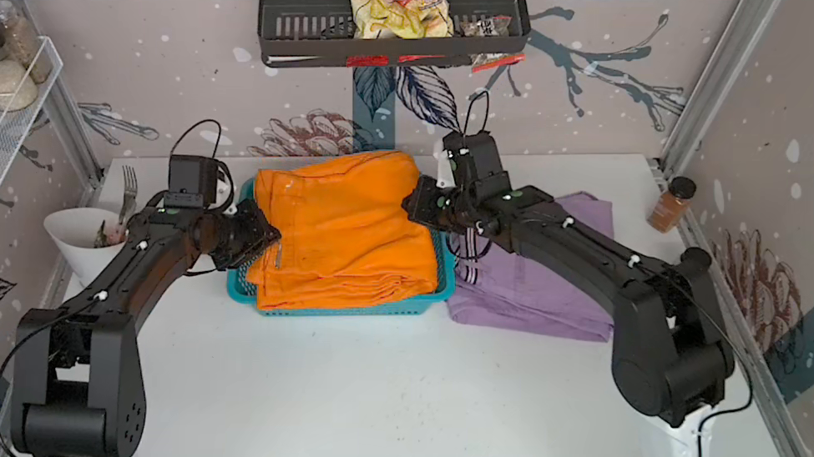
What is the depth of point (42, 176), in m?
1.129
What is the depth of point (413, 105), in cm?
120.2
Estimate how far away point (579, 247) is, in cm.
63.8
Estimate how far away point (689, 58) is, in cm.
112.7
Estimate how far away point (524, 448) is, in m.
0.869
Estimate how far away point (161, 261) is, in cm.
63.1
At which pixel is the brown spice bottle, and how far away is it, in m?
(665, 215), 1.093 m
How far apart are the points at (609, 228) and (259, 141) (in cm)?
69.8
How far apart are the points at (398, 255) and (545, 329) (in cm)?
27.9
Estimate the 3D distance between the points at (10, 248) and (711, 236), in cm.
126.4
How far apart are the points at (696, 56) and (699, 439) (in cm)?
79.2
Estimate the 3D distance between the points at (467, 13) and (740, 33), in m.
0.472
